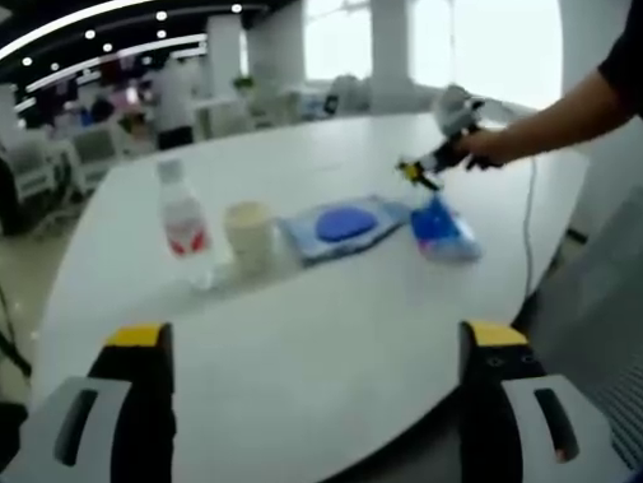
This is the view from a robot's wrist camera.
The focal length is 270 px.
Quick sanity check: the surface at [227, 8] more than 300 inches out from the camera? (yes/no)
no

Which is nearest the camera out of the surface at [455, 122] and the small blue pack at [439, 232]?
the surface at [455, 122]

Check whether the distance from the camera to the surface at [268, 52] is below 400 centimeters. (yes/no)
no

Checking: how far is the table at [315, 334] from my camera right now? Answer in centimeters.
around 28.4 centimeters

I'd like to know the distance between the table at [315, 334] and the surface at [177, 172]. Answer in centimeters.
around 23.2 centimeters

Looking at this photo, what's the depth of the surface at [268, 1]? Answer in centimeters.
around 401.7 centimeters

